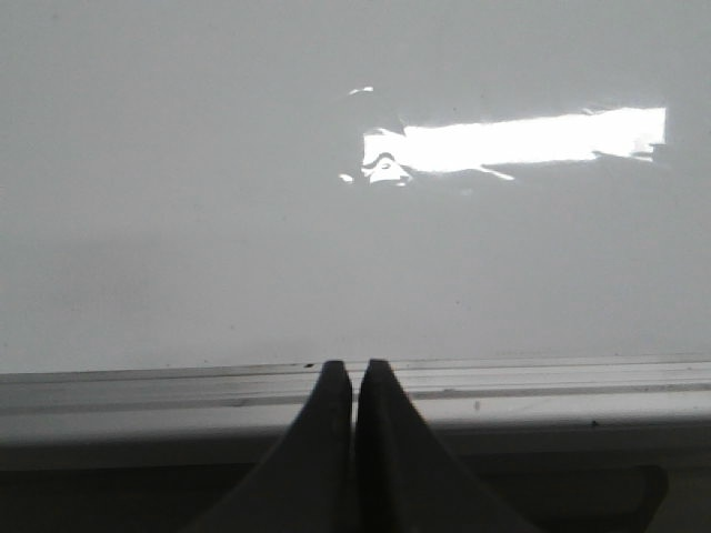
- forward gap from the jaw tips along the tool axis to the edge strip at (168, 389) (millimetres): 36
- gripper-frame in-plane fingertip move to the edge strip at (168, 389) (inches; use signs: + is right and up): -2.1, -0.9
